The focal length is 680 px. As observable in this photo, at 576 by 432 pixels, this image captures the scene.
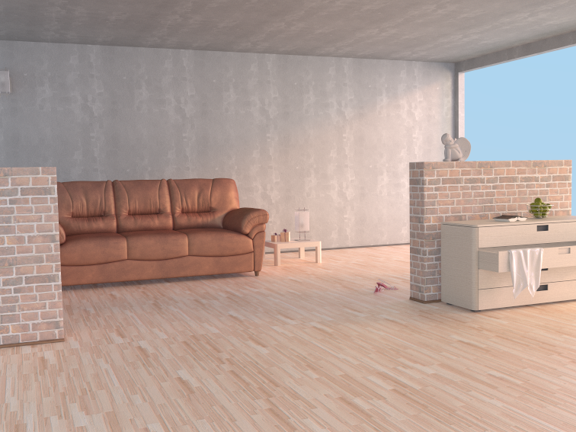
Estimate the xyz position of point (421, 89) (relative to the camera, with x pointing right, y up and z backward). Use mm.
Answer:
(1811, 1712, -9167)

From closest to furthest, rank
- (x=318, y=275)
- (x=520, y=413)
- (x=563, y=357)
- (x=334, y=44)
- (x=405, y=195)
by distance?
(x=520, y=413) < (x=563, y=357) < (x=318, y=275) < (x=334, y=44) < (x=405, y=195)

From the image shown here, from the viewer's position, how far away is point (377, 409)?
2.80 metres

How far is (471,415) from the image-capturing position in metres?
2.71

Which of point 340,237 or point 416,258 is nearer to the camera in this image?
point 416,258

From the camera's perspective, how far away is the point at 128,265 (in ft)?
20.0

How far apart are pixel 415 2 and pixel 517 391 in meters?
3.99

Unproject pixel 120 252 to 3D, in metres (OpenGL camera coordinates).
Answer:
(-1.51, -0.33, -6.06)

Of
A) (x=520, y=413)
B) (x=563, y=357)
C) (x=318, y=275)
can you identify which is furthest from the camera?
(x=318, y=275)

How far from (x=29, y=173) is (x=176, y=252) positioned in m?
2.39

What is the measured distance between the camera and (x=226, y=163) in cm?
821

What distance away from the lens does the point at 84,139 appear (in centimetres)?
758

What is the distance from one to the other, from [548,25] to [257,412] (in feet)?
19.0

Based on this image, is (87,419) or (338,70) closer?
(87,419)

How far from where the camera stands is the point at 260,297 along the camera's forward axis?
5.44 metres

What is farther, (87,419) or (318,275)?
(318,275)

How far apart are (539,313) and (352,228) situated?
439cm

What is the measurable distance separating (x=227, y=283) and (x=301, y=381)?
307cm

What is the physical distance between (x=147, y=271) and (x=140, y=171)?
1997 mm

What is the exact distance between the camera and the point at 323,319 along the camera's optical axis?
15.0 feet

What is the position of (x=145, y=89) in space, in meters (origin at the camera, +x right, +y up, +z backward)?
(-1.64, 1.46, -7.81)

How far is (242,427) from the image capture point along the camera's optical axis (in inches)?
103

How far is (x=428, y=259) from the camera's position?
5.03 m
